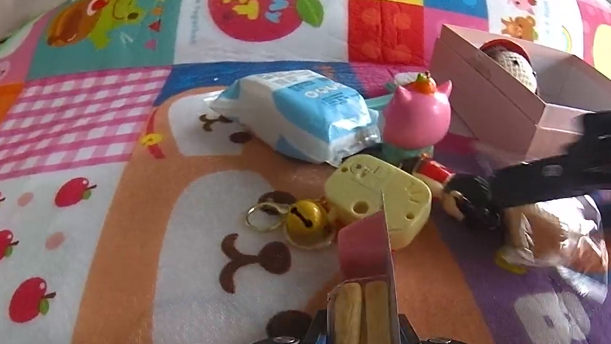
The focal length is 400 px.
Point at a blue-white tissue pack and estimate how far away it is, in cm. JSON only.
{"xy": [309, 116], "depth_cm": 22.8}
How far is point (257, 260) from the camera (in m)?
0.194
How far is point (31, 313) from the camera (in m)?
0.145
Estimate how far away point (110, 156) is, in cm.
24.2
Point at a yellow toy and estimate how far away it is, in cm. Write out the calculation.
Pixel: (362, 183)
Edges: (330, 176), (425, 223)
Apparent size = √((425 - 330)² + (223 - 176)²) = 106 px
True size ≈ 5.8 cm
Distance = focal length · true size / apparent size = 400 · 5.8 / 106 = 21.9 cm
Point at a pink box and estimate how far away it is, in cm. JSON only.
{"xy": [520, 123], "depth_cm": 26.1}
